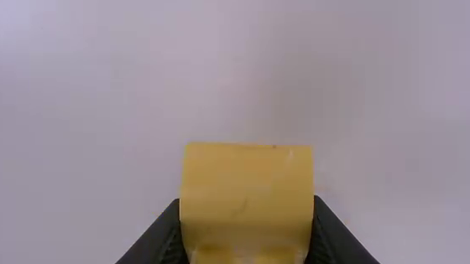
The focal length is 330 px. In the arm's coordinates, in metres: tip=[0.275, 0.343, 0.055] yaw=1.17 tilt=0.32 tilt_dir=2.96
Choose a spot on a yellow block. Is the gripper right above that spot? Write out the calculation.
Yellow block: pixel (246, 193)
Where the gripper would land: (247, 215)
Offset right in the picture ≈ 0.000 m
Offset up in the picture ≈ 0.014 m
Picture right, in the arm's axes = (cos(yaw), sin(yaw)) = (cos(1.17), sin(1.17)) = (0.390, 0.921)
Picture up, in the arm's axes = (-sin(yaw), cos(yaw)) = (-0.921, 0.390)
Move = offset right × picture right + offset up × picture up = 0.000 × (0.390, 0.921) + 0.014 × (-0.921, 0.390) = (-0.013, 0.005) m
Goal = tip + move = (0.275, 0.343) + (-0.013, 0.005) = (0.262, 0.348) m
Length of the move = √((-0.013)² + 0.005²) = 0.014 m
Lined up (within 0.02 m)? 0.014 < 0.02, so yes
